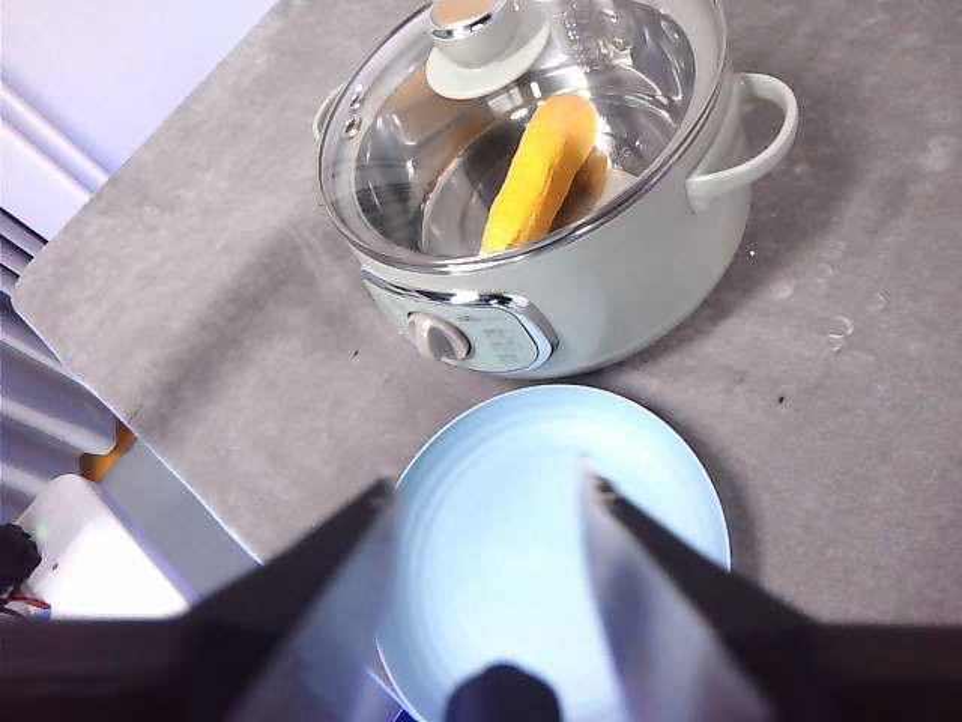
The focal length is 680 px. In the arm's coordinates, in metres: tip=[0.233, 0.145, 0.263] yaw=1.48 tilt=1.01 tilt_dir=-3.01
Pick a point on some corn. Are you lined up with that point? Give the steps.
Corn: pixel (540, 172)
Spot straight below the gripper: (656, 695)
Error right in the image ≈ -0.022 m
Error up in the image ≈ 0.274 m
Image right, in the arm's axes = (cos(yaw), sin(yaw)) = (cos(1.48), sin(1.48)) = (0.091, 0.996)
Image up, in the arm's axes = (-sin(yaw), cos(yaw)) = (-0.996, 0.091)
Move = error right × image right + error up × image up = -0.022 × (0.091, 0.996) + 0.274 × (-0.996, 0.091) = (-0.275, 0.003) m
Goal = tip + move = (0.233, 0.145) + (-0.275, 0.003) = (-0.042, 0.148) m
Distance to move = √((-0.275)² + 0.003²) = 0.275 m
Lined up (within 0.02 m)? 0.275 ≥ 0.02, so no
